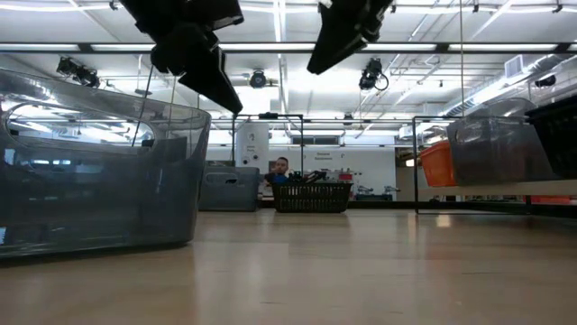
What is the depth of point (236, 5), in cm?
33.7
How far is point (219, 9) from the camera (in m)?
0.334
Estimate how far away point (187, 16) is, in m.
0.328
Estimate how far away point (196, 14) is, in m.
0.329
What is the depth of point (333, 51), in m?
0.355
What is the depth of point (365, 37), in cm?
44.3
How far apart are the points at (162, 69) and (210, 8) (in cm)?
10.5
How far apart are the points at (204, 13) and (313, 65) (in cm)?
14.1
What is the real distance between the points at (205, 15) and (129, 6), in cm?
8.4
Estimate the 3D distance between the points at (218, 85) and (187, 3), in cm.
9.3
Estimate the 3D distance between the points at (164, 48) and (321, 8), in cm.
17.5
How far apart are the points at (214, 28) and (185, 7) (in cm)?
5.2
